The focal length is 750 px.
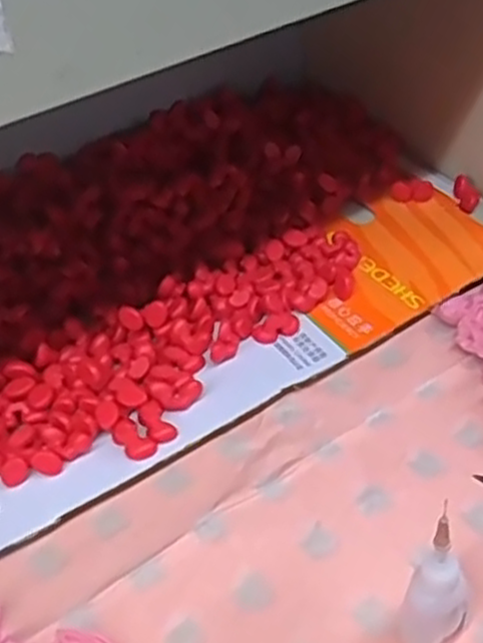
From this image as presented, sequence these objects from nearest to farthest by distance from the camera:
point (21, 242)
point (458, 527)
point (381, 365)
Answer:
point (458, 527), point (381, 365), point (21, 242)

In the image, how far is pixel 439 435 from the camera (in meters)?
0.430

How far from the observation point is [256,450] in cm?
43.7

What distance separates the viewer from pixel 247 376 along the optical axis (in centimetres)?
46.9

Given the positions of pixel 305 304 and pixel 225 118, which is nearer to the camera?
pixel 305 304

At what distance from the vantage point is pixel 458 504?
1.296 feet

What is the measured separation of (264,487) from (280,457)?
2.3cm

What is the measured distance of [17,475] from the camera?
424 millimetres

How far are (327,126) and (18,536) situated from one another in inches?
16.14

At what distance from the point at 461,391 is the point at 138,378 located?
0.644 ft

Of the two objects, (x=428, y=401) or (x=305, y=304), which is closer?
(x=428, y=401)

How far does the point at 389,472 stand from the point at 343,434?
0.036 metres

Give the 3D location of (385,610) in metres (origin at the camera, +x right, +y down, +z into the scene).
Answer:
(0.071, 0.142, 0.360)

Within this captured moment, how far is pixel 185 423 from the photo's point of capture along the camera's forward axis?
0.445m

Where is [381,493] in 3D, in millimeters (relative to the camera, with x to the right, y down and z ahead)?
(77, 95, 406)

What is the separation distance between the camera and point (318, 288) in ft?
1.637

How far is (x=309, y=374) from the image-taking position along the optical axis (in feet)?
1.509

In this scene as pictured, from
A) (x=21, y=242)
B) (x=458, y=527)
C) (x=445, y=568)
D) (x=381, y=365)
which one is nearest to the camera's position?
(x=445, y=568)

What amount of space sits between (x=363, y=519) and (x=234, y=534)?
6.9 centimetres

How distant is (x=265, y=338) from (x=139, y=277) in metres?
0.101

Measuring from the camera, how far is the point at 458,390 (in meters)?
0.452

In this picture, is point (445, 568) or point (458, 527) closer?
point (445, 568)

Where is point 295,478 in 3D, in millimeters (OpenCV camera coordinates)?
(30, 87, 415)
